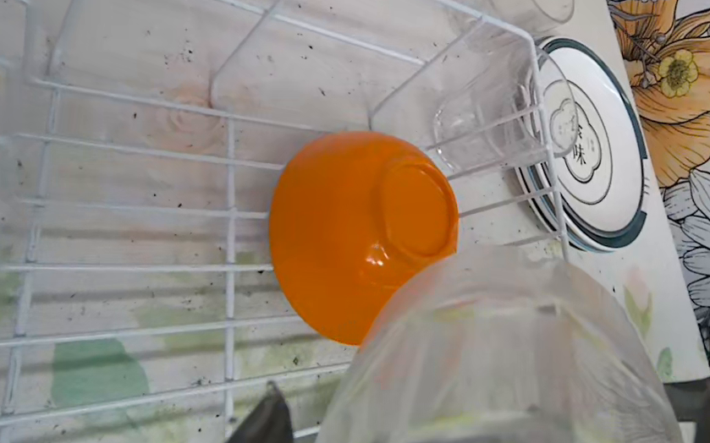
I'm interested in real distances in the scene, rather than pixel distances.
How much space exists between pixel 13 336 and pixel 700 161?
0.725 meters

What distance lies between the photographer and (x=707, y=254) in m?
0.693

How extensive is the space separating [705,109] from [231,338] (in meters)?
0.653

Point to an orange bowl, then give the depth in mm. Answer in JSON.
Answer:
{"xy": [358, 234], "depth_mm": 301}

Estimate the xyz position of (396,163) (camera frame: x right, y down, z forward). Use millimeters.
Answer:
(24, -30, 315)

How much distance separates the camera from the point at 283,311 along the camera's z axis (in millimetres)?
352

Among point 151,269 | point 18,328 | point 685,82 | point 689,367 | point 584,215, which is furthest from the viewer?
point 685,82

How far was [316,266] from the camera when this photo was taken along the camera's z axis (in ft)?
1.010

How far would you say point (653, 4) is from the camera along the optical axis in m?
0.715

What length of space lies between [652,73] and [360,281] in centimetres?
63.4

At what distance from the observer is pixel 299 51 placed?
15.48 inches

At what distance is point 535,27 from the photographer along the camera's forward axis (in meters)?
0.444

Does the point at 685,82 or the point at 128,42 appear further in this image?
the point at 685,82

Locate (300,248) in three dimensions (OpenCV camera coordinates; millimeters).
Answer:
(-24, 10, 311)

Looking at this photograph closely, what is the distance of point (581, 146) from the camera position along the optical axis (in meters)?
0.516

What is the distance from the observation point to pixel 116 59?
0.327m

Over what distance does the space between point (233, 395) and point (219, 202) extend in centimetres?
9.3

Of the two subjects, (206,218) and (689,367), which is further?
(689,367)
